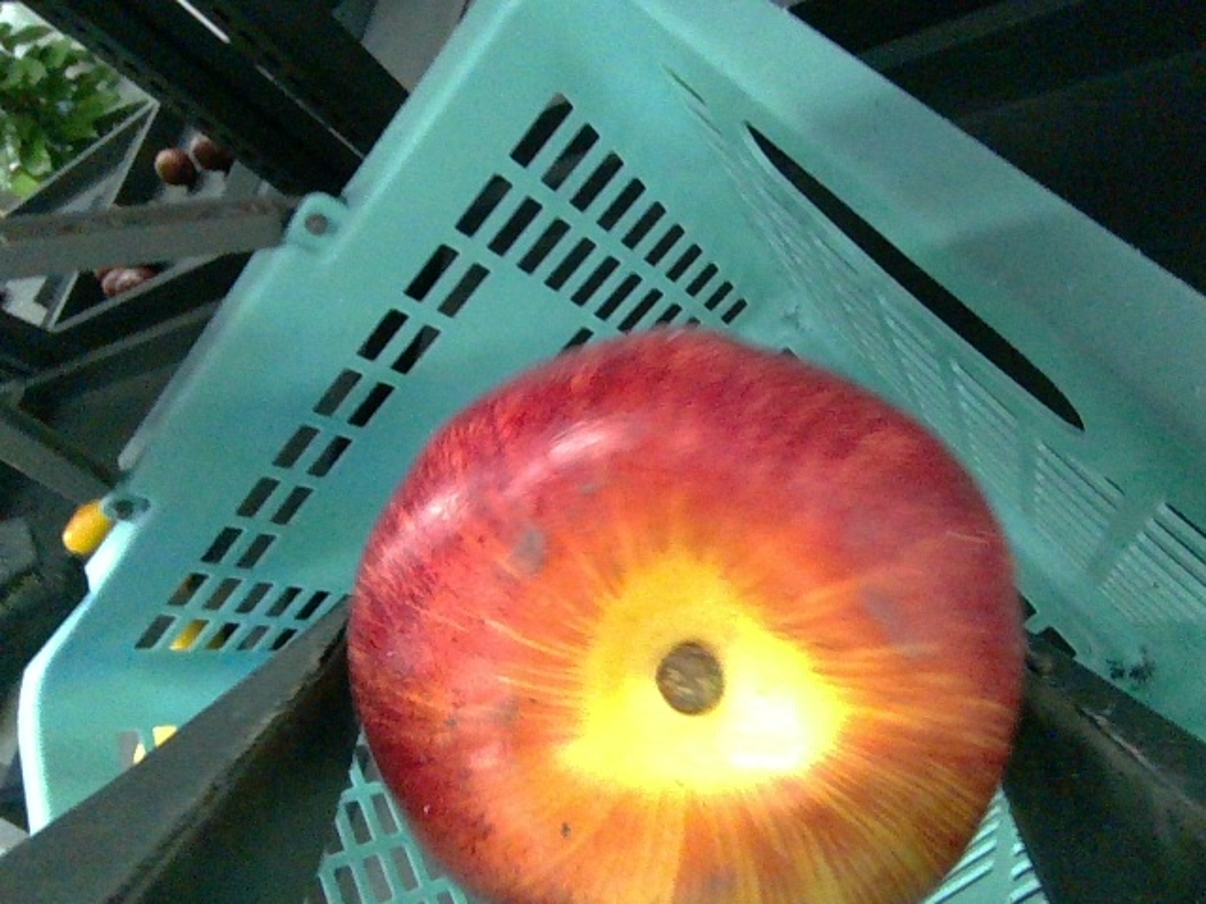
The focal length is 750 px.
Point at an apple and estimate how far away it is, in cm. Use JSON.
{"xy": [684, 629], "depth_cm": 6.9}
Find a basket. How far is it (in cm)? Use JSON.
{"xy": [596, 170], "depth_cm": 28.2}
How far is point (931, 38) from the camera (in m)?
0.561
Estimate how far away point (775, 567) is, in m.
0.066
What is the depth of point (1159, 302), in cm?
10.7
